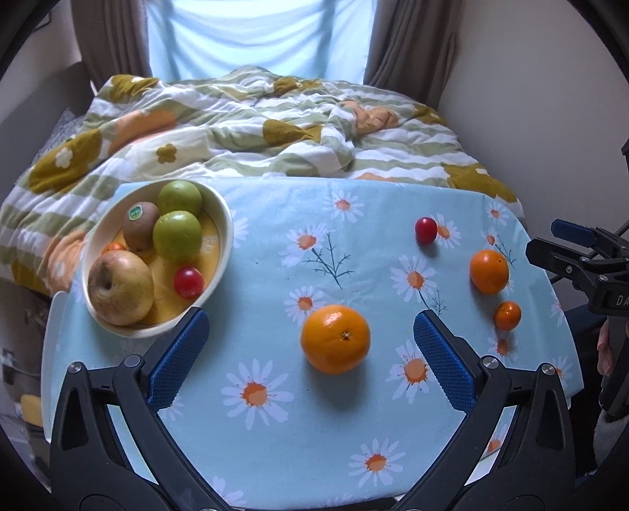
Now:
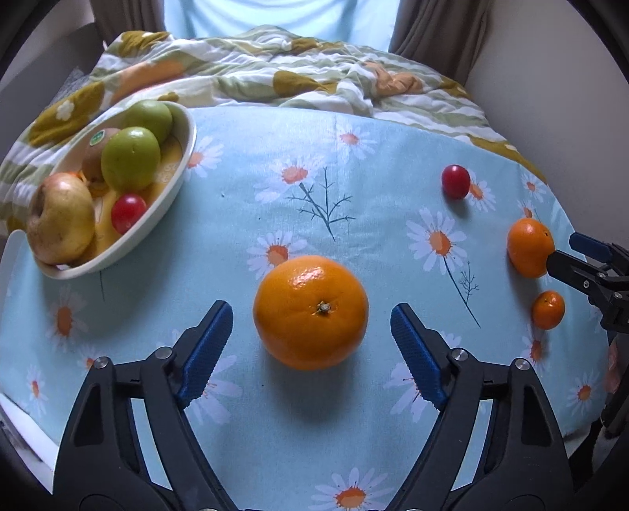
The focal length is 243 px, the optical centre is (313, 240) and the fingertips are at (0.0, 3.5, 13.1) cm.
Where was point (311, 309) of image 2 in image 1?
[339, 337]
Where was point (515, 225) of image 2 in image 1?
[475, 257]
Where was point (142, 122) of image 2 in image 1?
[181, 205]
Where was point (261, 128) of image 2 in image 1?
[273, 200]
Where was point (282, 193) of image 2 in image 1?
[300, 258]
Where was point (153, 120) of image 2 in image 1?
[189, 202]
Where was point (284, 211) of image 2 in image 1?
[304, 271]
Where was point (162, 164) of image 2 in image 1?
[202, 238]
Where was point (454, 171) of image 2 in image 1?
[424, 223]
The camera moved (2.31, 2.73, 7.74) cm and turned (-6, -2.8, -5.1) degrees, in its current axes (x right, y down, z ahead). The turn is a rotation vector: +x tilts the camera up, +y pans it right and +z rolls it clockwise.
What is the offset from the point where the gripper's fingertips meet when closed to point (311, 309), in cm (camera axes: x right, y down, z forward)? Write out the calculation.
Match in image 1: (339, 337)
Lens distortion: small
Without the rotation = (339, 337) rotated by (6, 2.8, 5.1) degrees = (343, 311)
Disparity in x = 343 - 311 = 32 px
Pixels from centre = 343 - 313 = 30 px
Depth = (focal length * move right - pixels from centre * move ahead) / disparity = (243 * 2.31 - 30 * 7.74) / 32 = (561.33 - 232.2) / 32 = 329.13 / 32 = 10.3 cm
Right of the camera = (x - centre x) * depth / focal length = (311 - 313) * 10.3 / 243 = -0.1 cm
Down from the camera = (y - centre y) * depth / focal length = (309 - 240) * 10.3 / 243 = 2.9 cm
Offset = (right, down, depth) - fingertips = (-0.1, 2.9, 10.3) - (0.0, 3.5, 13.1) = (-0.1, -0.6, -2.8) cm
Between the fingers? maybe
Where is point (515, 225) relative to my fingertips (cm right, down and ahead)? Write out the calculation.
Match in image 1: (475, 257)
Lens distortion: too large to triangulate
Estimated depth ≈ 16.9 cm
Right of the camera ≈ 19.1 cm
Down from the camera ≈ -1.4 cm
Offset = (right, down, depth) - fingertips = (19.1, -1.4, 16.9) - (0.0, 3.5, 13.1) = (19.1, -4.9, 3.8) cm
Between the fingers? no
